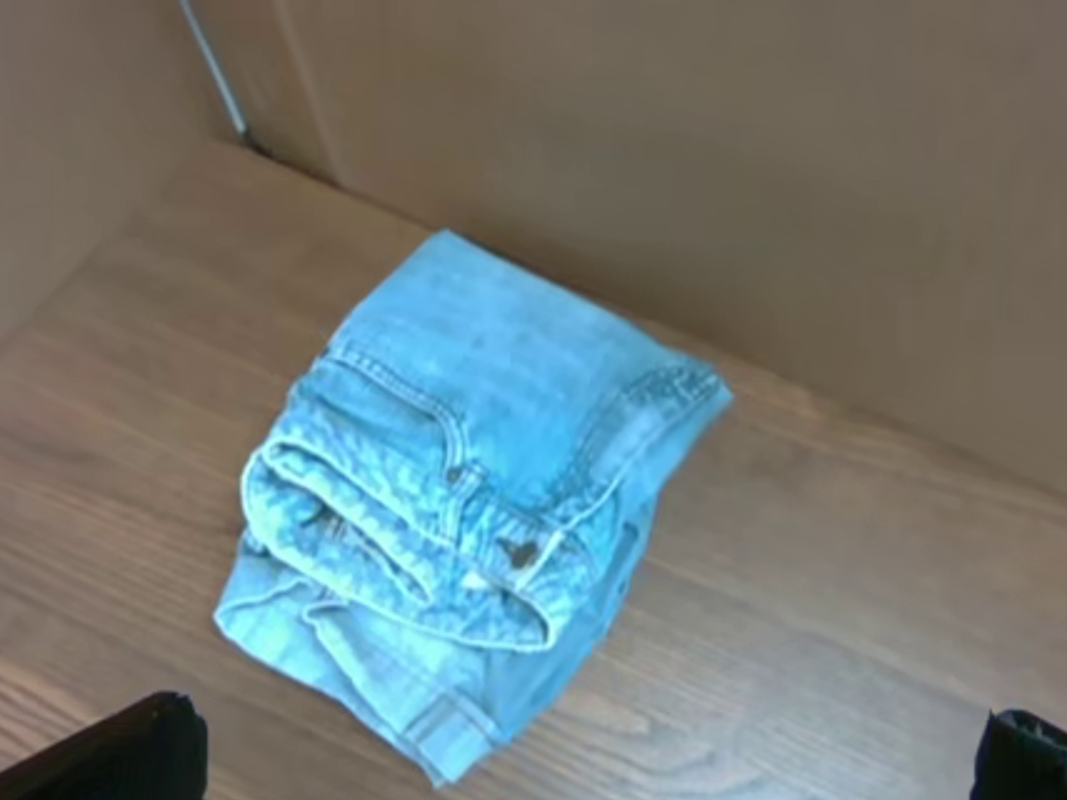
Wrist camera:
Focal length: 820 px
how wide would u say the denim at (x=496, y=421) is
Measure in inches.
approximately 8.4 in
